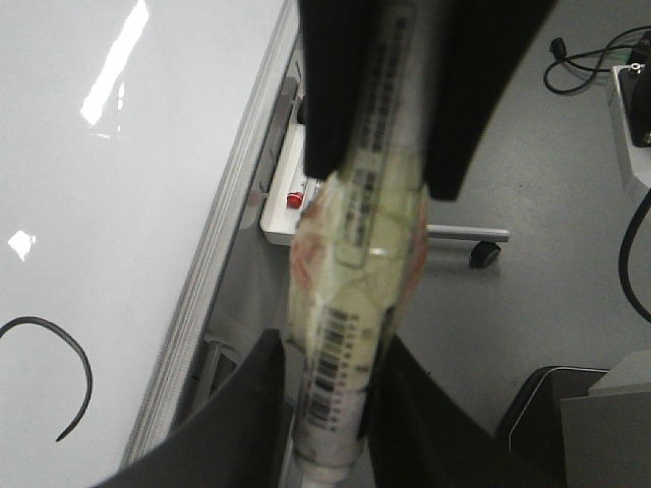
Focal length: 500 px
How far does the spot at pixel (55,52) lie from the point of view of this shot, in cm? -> ~26.6 cm
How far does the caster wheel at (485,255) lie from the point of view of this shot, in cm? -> ~114.0 cm
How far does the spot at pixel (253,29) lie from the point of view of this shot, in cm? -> ~37.1 cm
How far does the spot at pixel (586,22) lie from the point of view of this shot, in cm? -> ~153.9 cm
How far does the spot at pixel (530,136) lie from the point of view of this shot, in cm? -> ~133.6 cm
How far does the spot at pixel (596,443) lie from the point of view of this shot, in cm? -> ~67.2 cm
